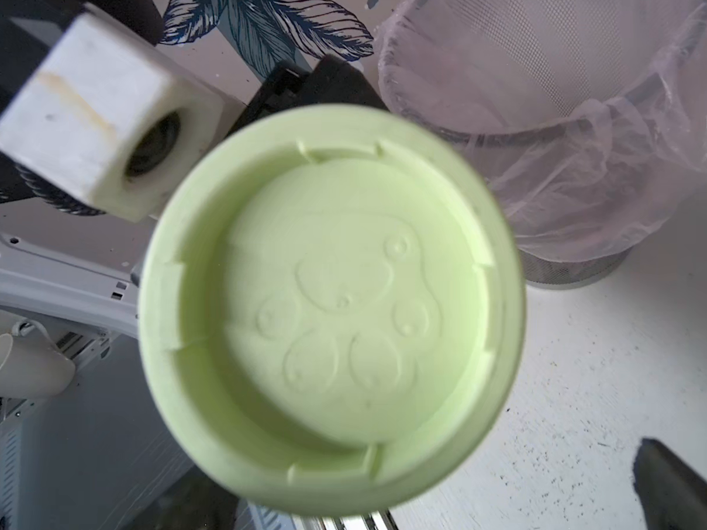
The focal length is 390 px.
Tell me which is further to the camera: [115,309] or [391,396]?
[115,309]

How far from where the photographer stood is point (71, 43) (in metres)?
0.085

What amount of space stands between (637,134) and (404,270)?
20.7 cm

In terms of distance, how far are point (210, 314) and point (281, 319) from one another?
1.5 cm

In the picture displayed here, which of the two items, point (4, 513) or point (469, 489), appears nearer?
point (469, 489)

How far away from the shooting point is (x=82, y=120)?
0.279 ft

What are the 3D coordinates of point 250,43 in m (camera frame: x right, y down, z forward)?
(-0.158, -0.332, 0.655)

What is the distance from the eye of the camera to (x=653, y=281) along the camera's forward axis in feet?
1.230

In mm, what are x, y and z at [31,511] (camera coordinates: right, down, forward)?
(-442, 322, 695)

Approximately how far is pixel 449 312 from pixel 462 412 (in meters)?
0.018

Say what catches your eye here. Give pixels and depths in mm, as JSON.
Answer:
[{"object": "bin", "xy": [552, 27], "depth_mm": 352}]

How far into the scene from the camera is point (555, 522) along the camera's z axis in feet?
1.135

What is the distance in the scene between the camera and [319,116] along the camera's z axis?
81mm

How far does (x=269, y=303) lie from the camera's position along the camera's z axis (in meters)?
0.092

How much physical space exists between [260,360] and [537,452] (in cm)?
38.2

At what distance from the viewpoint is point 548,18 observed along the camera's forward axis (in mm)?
347

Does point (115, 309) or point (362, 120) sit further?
point (115, 309)

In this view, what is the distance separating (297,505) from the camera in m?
0.083
